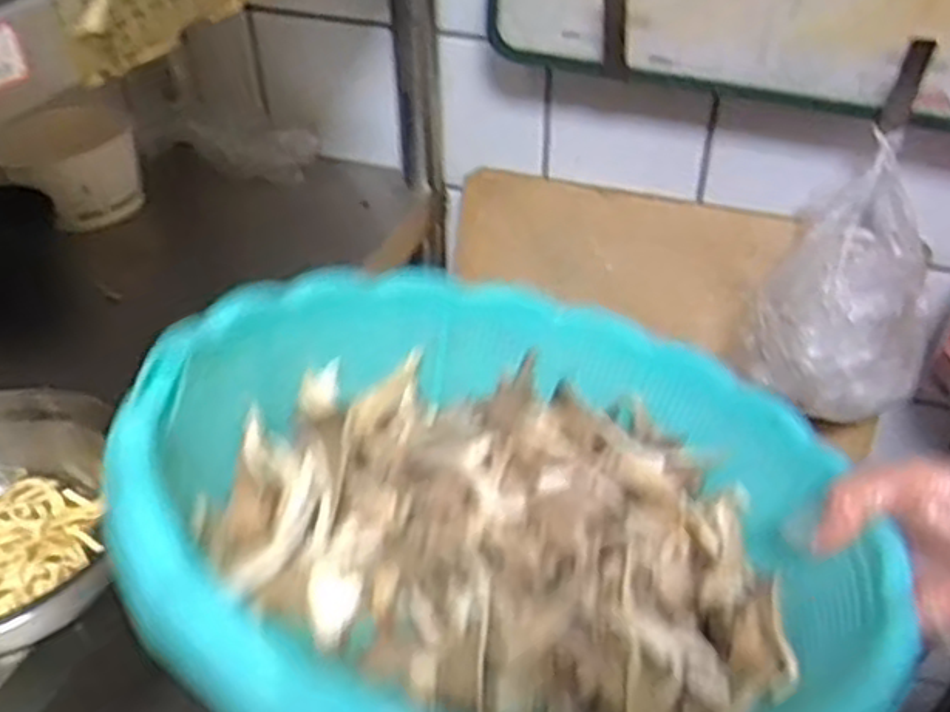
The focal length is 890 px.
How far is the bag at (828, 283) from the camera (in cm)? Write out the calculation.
Edge pixels: (899, 139), (749, 375)
True size ~ 23.6 cm
Size in the image = sqrt((899 - 749)**2 + (375 - 139)**2) = 280 px
Depth = focal length * true size / size in the image = 890 * 23.6 / 280 = 75.0 cm
